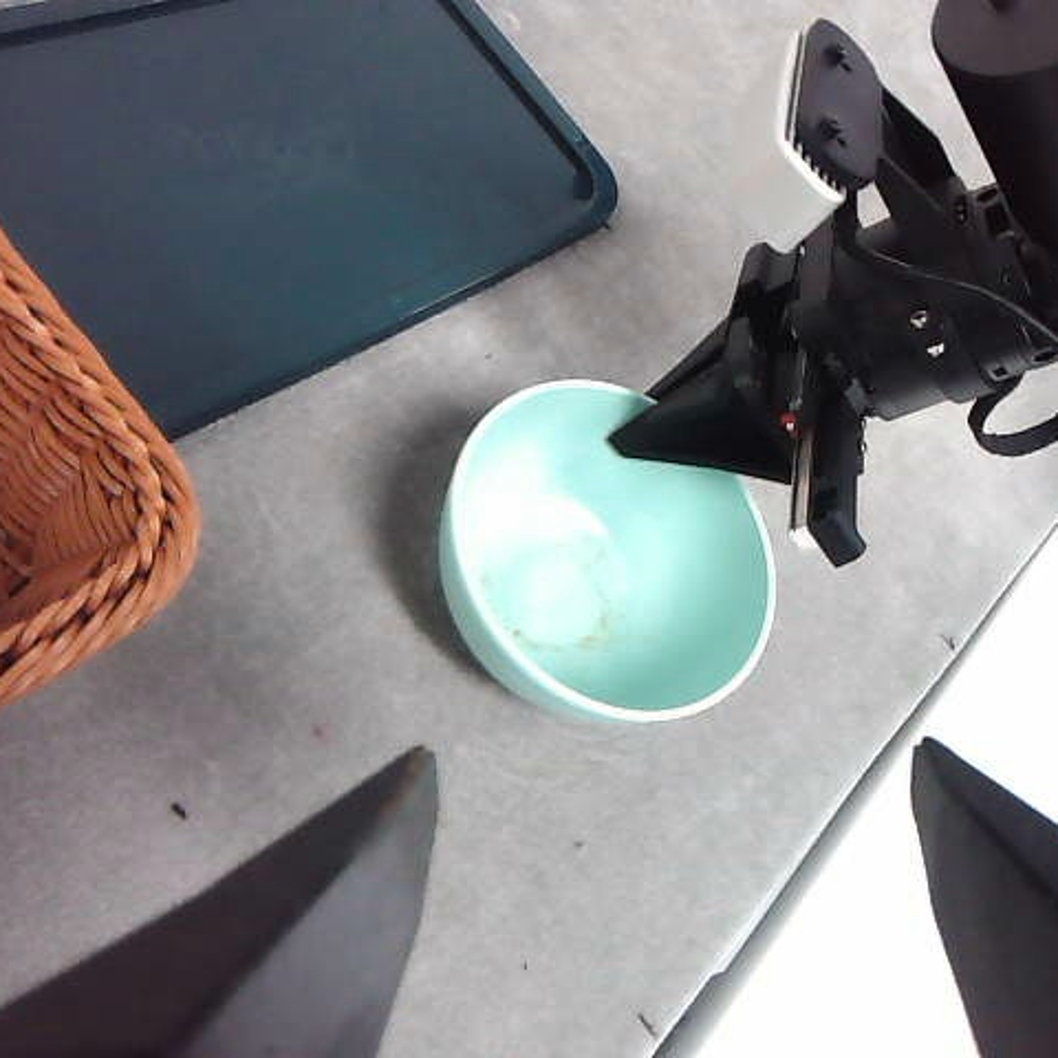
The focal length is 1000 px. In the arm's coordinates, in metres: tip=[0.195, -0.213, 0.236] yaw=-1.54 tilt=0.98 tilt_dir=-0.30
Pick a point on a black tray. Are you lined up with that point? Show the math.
Black tray: at (243, 179)
Going straight down, the gripper lands at: (361, 982)
Offset right in the image ≈ -0.090 m
Offset up in the image ≈ 0.267 m
Image right, in the arm's axes = (cos(yaw), sin(yaw)) = (cos(-1.54), sin(-1.54)) = (0.031, -1.000)
Image up, in the arm's axes = (-sin(yaw), cos(yaw)) = (1.000, 0.031)
Move = offset right × image right + offset up × image up = -0.090 × (0.031, -1.000) + 0.267 × (1.000, 0.031) = (0.264, 0.098) m
Target = tip + move = (0.195, -0.213) + (0.264, 0.098) = (0.459, -0.115) m
Distance to move = √(0.264² + 0.098²) = 0.282 m
Lined up (within 0.02 m)? 0.282 ≥ 0.02, so no
